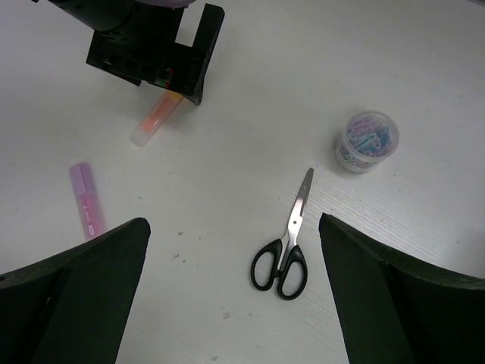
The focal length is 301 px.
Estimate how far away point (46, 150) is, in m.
0.399
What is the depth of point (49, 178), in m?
0.389
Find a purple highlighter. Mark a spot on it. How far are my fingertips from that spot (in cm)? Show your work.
Where the fingertips would meet: at (233, 223), depth ≈ 14.9 cm
Purple highlighter: at (85, 199), depth ≈ 36.5 cm
Forward = object depth − fingertip depth = 36.5 − 14.9 = 21.6 cm
Right of the fingertips ≈ -19.0 cm
Down from the fingertips ≈ 0.0 cm
Distance = √(forward² + right² + down²) = √(21.6² + (-19.0)² + 0.0²) = 28.8 cm
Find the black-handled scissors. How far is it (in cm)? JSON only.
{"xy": [284, 247], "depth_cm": 34.7}
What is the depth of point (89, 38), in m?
0.440
